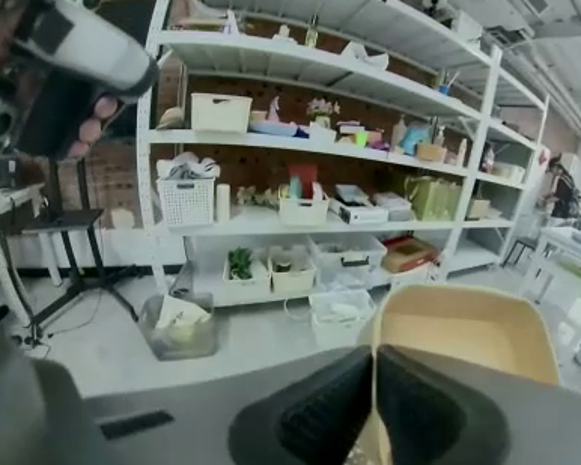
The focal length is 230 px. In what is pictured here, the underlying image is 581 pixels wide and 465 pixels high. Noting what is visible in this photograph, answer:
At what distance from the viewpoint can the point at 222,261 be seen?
163.5 cm

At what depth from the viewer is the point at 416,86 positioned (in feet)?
3.234

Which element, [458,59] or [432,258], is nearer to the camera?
[458,59]

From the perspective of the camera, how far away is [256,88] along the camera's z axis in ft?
4.833

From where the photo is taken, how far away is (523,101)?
120.4 cm

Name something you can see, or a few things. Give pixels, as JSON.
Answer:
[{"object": "container", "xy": [464, 334]}]

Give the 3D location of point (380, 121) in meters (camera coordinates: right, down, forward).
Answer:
(0.678, -0.926, 1.641)

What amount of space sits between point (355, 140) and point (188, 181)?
84.5 centimetres

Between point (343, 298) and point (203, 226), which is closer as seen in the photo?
point (203, 226)

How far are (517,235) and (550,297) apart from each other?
86.6 cm

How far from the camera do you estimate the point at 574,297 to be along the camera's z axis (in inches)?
43.99

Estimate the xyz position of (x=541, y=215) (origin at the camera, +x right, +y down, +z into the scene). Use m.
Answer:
(3.257, -0.241, 1.807)

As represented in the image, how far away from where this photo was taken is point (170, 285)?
1.715m

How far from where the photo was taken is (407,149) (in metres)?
1.205

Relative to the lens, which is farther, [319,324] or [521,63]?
[521,63]

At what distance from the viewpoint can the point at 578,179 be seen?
2.066 m

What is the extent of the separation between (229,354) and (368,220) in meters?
1.047

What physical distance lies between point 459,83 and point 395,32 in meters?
1.060
